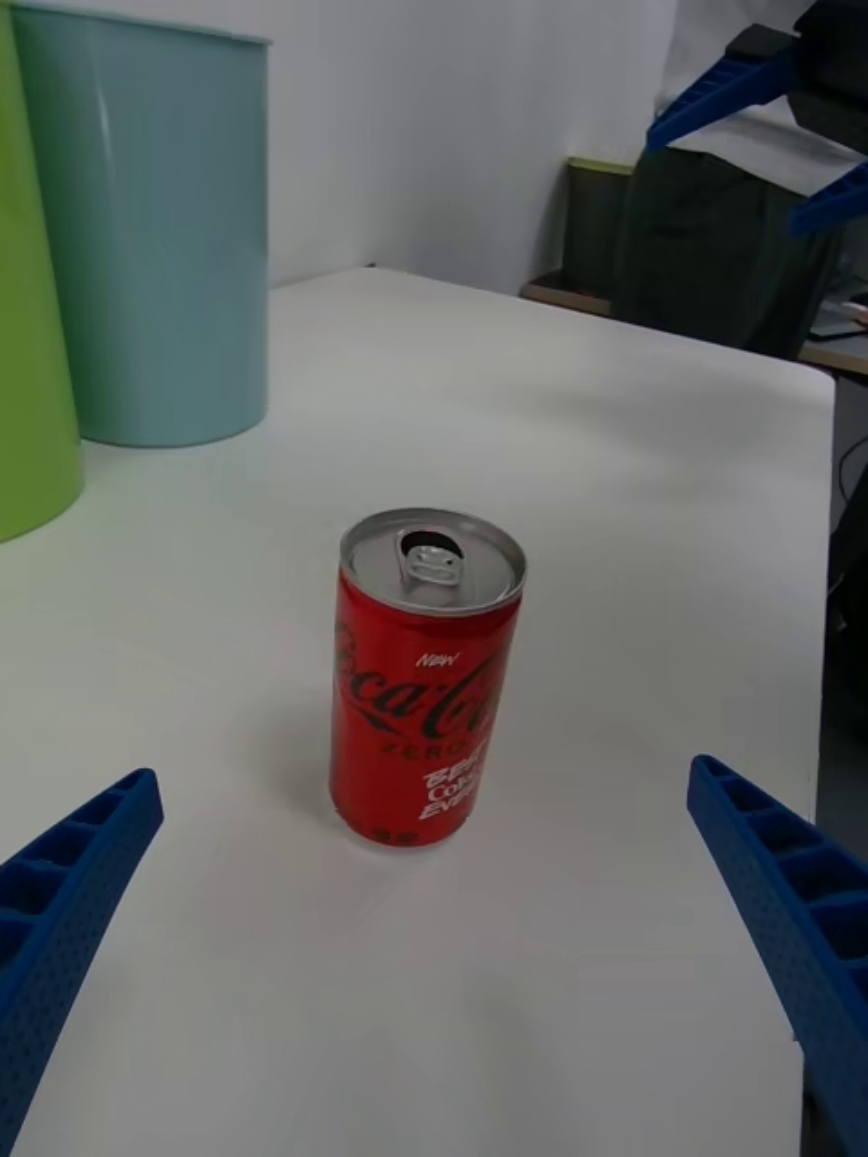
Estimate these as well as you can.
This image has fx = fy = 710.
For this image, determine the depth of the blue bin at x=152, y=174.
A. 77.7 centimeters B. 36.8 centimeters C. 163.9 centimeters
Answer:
B.
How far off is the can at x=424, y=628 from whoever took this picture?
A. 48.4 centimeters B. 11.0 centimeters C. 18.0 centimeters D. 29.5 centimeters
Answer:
C.
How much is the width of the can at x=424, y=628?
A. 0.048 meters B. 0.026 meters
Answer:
A.
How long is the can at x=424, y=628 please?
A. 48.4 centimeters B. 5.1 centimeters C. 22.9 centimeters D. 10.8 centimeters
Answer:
D.
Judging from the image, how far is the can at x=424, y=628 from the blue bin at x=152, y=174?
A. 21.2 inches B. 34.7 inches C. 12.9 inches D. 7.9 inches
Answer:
C.
